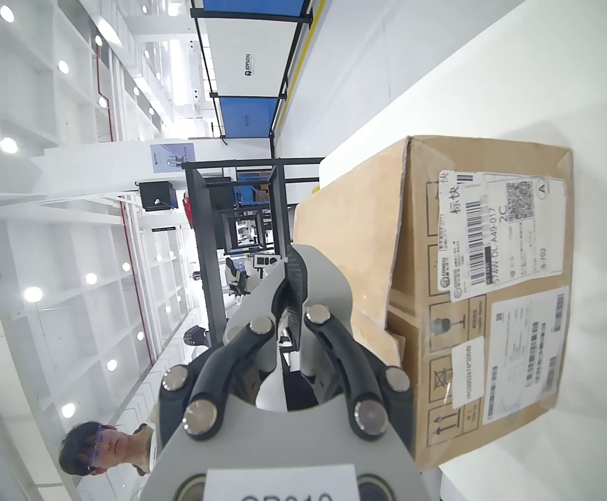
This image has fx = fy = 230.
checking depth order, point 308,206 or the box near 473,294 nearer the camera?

the box near 473,294

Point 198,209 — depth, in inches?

31.8 inches

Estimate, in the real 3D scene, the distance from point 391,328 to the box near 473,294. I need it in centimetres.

6.1 centimetres

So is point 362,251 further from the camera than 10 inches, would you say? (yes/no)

no

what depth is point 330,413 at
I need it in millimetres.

60 millimetres

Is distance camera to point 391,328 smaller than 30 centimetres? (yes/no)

yes

